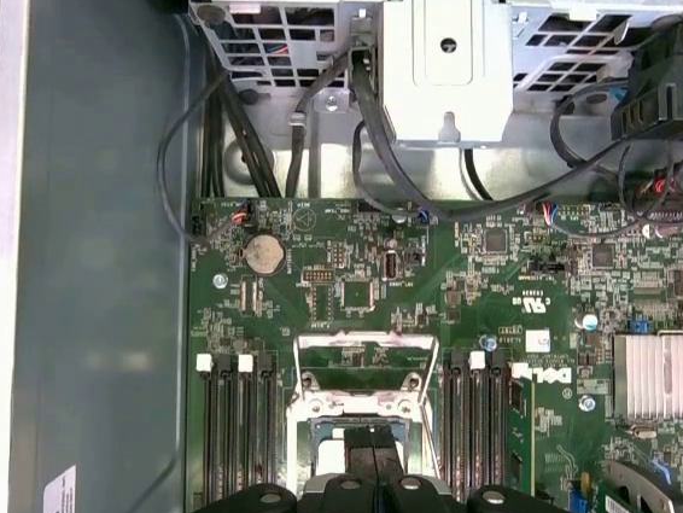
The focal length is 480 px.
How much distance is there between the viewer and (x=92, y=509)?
159 mm

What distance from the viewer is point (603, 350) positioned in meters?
0.253

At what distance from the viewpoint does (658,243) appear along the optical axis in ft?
0.841

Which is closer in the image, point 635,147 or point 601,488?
point 601,488

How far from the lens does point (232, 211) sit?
0.255m

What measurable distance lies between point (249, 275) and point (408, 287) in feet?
0.277

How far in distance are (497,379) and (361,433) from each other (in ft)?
0.385

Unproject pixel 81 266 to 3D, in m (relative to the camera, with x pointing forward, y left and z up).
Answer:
(0.147, 0.080, -0.003)

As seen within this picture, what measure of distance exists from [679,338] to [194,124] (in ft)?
0.922

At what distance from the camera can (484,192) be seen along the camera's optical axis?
0.847ft

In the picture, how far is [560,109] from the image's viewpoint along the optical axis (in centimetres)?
24.7

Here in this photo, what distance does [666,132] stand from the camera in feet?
0.654

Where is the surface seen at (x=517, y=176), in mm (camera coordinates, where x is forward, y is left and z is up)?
(270, -99, 45)

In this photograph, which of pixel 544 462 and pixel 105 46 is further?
pixel 544 462

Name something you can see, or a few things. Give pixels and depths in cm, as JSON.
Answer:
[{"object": "metal drive cage", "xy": [448, 44], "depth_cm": 17.8}, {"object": "finned metal block", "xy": [661, 375], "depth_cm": 24.5}, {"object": "round coin battery", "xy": [263, 252], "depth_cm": 24.8}]

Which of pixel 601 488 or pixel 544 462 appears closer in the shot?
pixel 601 488

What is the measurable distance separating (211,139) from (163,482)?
17.8cm

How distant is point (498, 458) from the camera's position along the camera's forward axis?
246mm
